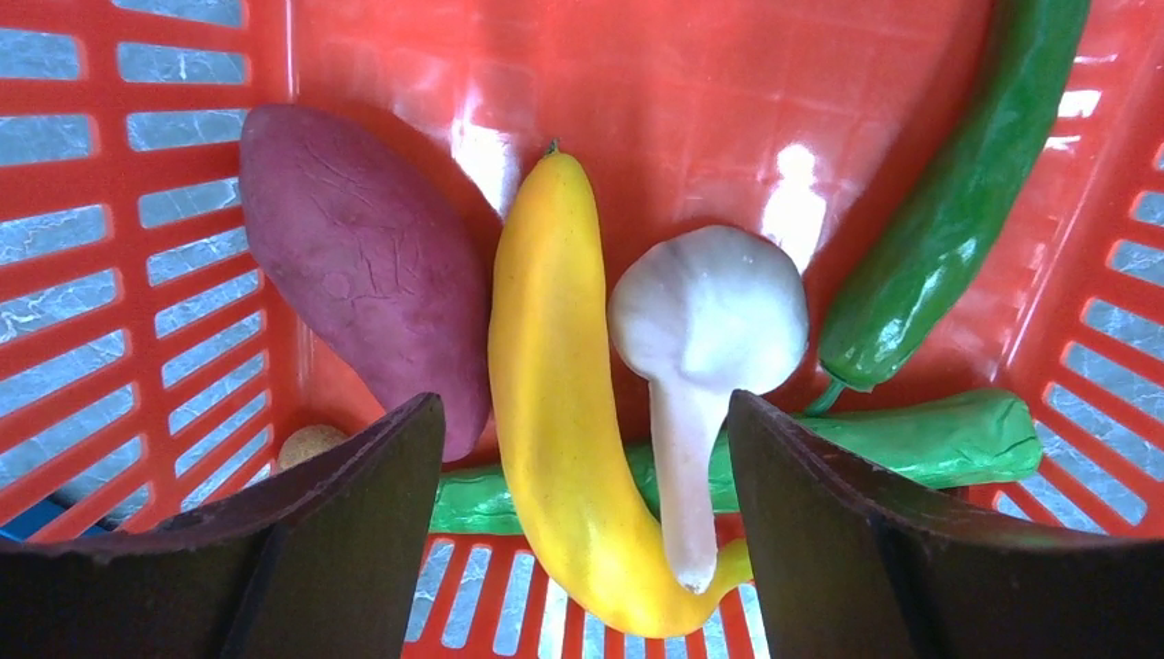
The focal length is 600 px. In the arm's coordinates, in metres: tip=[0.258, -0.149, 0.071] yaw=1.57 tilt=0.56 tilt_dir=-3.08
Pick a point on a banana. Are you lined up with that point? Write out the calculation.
Banana: pixel (556, 413)
Spot straight below the gripper: (585, 384)
Offset right in the image ≈ -0.008 m
Offset up in the image ≈ -0.007 m
Image right, in the arm's axes = (cos(yaw), sin(yaw)) = (cos(1.57), sin(1.57)) = (0.001, 1.000)
Image up, in the arm's axes = (-sin(yaw), cos(yaw)) = (-1.000, 0.001)
Move = offset right · image right + offset up · image up = -0.008 · (0.001, 1.000) + (-0.007) · (-1.000, 0.001) = (0.007, -0.008) m
Goal = tip + move = (0.258, -0.149) + (0.007, -0.008) = (0.265, -0.157) m
Length of the move = √(0.007² + (-0.008)²) = 0.011 m
Lined up (within 0.02 m)? 0.011 < 0.02, so yes
